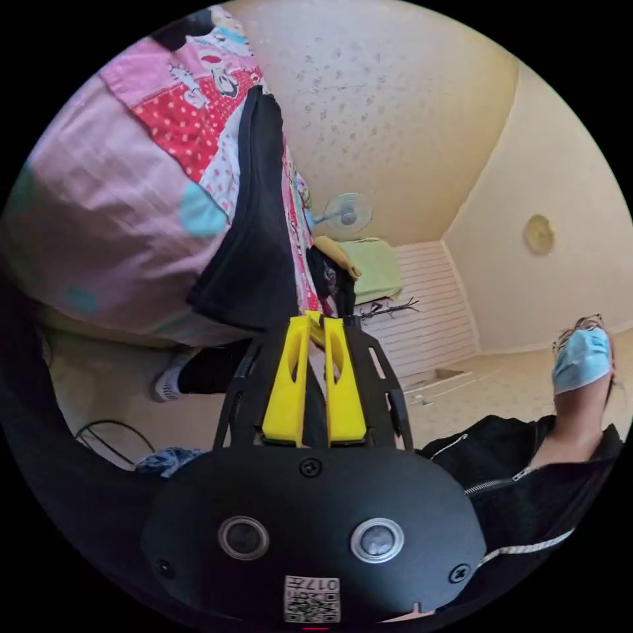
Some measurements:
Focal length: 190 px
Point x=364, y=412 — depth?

about 7 centimeters

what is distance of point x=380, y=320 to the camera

about 217 centimeters

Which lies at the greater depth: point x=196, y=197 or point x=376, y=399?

point x=196, y=197

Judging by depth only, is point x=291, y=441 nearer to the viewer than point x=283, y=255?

yes

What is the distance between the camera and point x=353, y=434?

about 6 centimeters

